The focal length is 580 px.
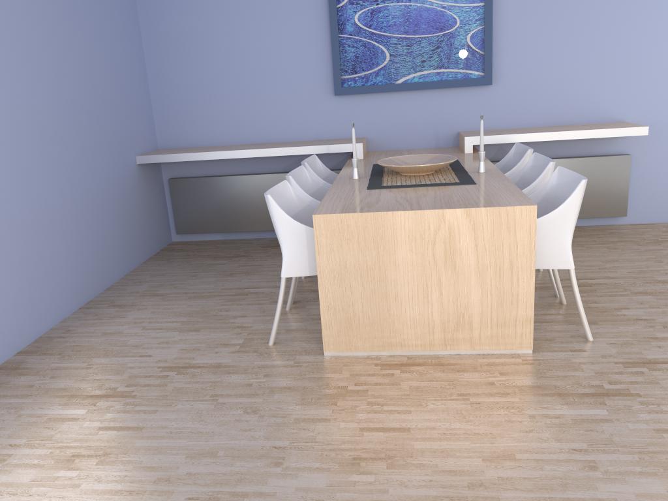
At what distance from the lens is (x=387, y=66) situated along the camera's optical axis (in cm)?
461

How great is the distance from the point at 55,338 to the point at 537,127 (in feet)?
12.4

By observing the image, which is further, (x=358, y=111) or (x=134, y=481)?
(x=358, y=111)

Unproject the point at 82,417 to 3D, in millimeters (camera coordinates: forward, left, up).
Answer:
(2475, 1076, -713)

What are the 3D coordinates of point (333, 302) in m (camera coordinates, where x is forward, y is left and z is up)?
(2.79, 0.00, -0.25)

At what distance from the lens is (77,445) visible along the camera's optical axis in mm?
2276

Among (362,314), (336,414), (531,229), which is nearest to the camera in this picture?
(336,414)

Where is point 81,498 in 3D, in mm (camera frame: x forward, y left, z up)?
(1967, 860, -844)

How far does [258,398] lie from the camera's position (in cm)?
252

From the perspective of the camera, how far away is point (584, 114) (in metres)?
4.61

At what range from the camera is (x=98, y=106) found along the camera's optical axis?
162 inches

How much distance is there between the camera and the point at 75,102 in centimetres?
381

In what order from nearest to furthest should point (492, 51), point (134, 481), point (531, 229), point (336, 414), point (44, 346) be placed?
point (134, 481)
point (336, 414)
point (531, 229)
point (44, 346)
point (492, 51)

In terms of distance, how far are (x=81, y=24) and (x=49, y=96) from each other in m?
0.71

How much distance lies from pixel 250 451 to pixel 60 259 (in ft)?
6.93

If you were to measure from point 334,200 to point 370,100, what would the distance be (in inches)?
81.6

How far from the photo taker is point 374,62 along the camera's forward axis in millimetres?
4608

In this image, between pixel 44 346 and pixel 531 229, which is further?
pixel 44 346

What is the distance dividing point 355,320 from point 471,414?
743 millimetres

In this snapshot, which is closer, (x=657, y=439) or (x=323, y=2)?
(x=657, y=439)

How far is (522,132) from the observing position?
4.33 metres

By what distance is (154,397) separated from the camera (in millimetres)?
2591

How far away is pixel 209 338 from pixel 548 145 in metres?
3.17
